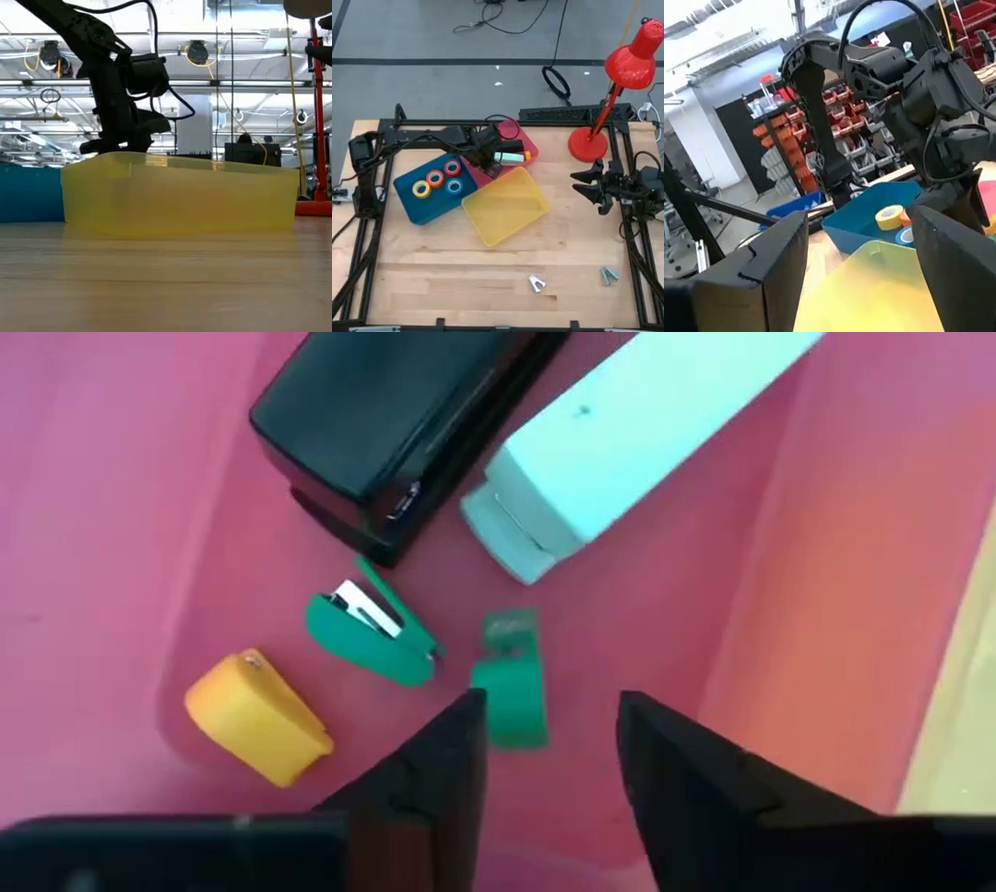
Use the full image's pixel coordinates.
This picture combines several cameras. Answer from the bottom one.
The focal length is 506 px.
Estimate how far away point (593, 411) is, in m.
0.101
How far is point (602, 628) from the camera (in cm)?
16.1
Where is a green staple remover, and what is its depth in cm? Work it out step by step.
Position in the image: (509, 681)
Opposite edges: (470, 683), (541, 676)
Apparent size = sqrt((541 - 470)^2 + (683 - 676)^2) = 71 px
Real size: about 1.8 cm
Depth = focal length * real size / apparent size = 506 * 1.8 / 71 = 12.8 cm
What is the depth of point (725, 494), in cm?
16.2
